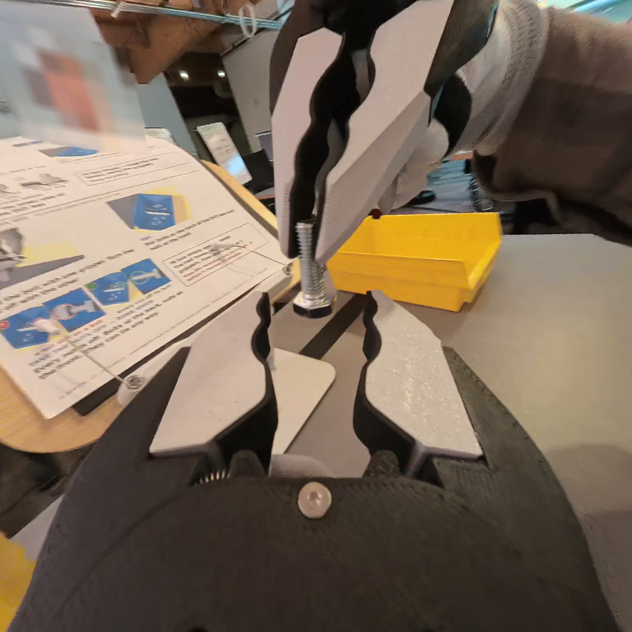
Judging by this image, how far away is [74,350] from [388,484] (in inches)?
10.57

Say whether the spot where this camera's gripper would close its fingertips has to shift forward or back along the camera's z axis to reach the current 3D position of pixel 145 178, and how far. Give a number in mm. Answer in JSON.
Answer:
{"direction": "forward", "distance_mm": 181}

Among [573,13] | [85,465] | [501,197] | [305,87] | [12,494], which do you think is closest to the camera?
[85,465]

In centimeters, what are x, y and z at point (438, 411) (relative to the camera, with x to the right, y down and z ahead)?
(3.2, 2.5, 6.9)

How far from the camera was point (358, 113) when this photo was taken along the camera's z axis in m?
0.094

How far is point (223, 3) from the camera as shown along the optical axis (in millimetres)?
3865

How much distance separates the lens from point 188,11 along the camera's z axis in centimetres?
370.9

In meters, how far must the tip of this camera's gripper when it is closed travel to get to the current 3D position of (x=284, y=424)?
0.262

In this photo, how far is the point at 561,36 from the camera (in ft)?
0.494

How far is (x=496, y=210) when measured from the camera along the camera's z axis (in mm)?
2457

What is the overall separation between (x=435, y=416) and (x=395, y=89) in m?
0.106

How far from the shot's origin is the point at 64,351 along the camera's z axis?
0.702ft

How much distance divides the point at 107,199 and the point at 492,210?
305.5 centimetres

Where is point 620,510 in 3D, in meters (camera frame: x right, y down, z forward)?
(0.245, 0.156, 0.213)

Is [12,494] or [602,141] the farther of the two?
[12,494]

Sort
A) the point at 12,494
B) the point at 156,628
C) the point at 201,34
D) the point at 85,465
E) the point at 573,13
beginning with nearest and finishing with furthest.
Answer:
the point at 156,628 < the point at 85,465 < the point at 573,13 < the point at 12,494 < the point at 201,34

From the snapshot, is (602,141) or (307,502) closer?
(307,502)

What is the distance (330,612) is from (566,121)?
265mm

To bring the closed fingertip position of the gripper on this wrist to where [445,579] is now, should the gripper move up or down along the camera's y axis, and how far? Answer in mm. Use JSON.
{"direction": "down", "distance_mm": 51}

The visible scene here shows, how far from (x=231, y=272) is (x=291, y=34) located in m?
0.221

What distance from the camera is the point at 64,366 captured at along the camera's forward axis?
0.209 m

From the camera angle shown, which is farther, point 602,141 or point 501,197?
point 501,197

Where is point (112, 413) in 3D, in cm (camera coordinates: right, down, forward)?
(-16.2, 7.8, 21.1)

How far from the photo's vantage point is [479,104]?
15.8cm

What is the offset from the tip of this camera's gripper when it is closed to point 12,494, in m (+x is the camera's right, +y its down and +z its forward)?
(-1.450, 0.864, 1.122)

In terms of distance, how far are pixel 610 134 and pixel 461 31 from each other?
0.522ft

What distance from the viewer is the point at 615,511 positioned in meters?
0.213
